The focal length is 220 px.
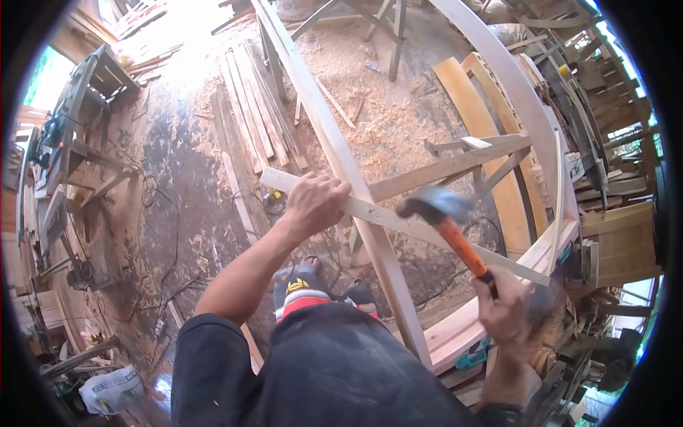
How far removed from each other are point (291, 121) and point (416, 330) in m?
1.380

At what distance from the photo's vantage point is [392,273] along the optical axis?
0.401 m

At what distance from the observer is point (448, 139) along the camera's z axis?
152.2 cm

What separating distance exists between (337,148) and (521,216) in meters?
1.758

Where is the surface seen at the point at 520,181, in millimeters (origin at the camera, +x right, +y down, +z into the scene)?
(1596, -307, 1384)

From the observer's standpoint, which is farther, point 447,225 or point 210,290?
point 210,290

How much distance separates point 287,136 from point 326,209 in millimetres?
1121

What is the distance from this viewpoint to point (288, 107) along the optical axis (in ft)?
4.659

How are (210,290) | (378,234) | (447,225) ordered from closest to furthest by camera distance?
1. (447,225)
2. (210,290)
3. (378,234)

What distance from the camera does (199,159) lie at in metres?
1.316

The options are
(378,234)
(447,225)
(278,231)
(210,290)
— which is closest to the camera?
(447,225)

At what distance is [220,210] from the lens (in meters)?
1.301

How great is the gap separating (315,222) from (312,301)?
320 mm

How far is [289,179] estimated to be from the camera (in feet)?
1.259

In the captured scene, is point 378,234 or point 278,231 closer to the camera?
point 278,231

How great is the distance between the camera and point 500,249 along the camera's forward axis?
4.968ft

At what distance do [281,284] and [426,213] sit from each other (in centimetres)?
63.5

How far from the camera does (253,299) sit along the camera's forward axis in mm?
308

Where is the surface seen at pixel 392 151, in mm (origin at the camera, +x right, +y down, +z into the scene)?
(390, -460, 1453)

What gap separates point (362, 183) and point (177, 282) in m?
1.537

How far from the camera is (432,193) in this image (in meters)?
0.243

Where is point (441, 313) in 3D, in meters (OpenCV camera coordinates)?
(0.794, 0.728, 1.403)
